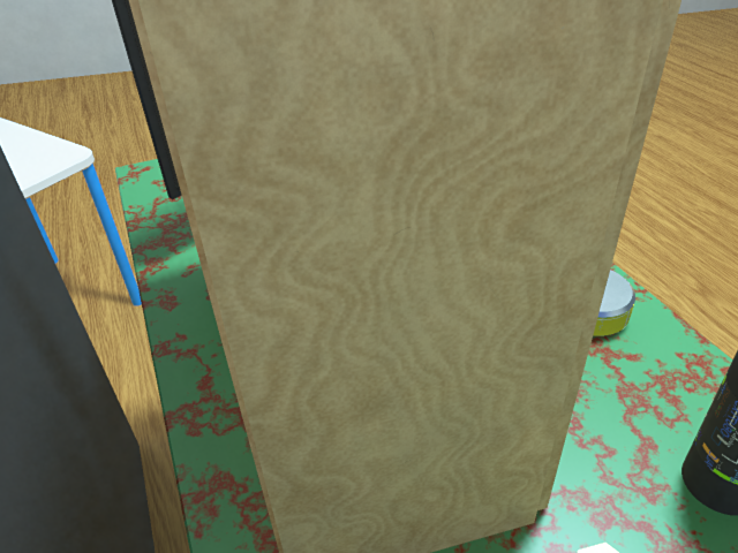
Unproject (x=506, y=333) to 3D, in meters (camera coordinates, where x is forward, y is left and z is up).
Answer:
(0.326, -0.074, -0.031)

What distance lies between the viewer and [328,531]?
40.3 centimetres

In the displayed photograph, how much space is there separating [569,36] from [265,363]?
19.5 cm

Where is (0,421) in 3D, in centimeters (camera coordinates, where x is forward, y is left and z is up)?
(56.6, 33.8, -13.3)

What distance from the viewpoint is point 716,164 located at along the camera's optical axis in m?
2.183

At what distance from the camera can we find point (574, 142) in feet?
0.856

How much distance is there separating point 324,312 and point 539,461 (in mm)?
221

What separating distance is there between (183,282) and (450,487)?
440 millimetres

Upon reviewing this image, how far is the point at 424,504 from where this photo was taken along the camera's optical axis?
1.353ft

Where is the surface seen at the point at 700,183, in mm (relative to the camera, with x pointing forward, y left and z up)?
(2082, -1151, 322)

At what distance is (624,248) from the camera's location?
71.36 inches

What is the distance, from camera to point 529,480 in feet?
1.410

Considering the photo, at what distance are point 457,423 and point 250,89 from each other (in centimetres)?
23.6

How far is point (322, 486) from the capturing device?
370 mm

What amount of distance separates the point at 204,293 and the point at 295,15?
21.38 inches

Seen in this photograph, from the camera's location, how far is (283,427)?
0.328m

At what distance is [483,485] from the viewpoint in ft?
1.369
